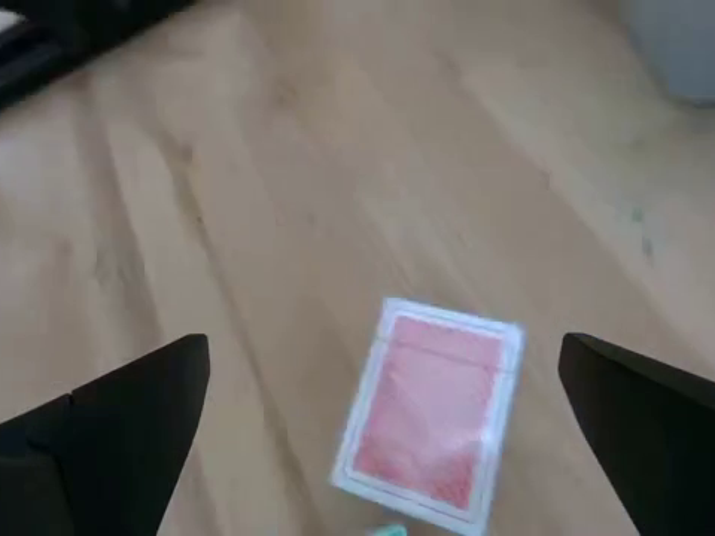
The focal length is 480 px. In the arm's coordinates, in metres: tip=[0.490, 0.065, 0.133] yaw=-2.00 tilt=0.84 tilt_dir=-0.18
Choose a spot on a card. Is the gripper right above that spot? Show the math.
Card: pixel (422, 439)
Going straight down, the gripper lands at: (428, 421)
Gap right in the image ≈ -0.003 m
Gap up in the image ≈ -0.007 m
Image right, in the arm's axes = (cos(yaw), sin(yaw)) = (cos(-2.00), sin(-2.00)) = (-0.416, -0.909)
Image up, in the arm's axes = (-sin(yaw), cos(yaw)) = (0.909, -0.416)
Move = gap right · image right + gap up · image up = -0.003 · (-0.416, -0.909) + (-0.007) · (0.909, -0.416) = (-0.005, 0.006) m
Goal = tip + move = (0.490, 0.065) + (-0.005, 0.006) = (0.485, 0.071) m
Distance to move = √((-0.005)² + 0.006²) = 0.008 m
Lined up (within 0.02 m)? 0.008 < 0.02, so yes
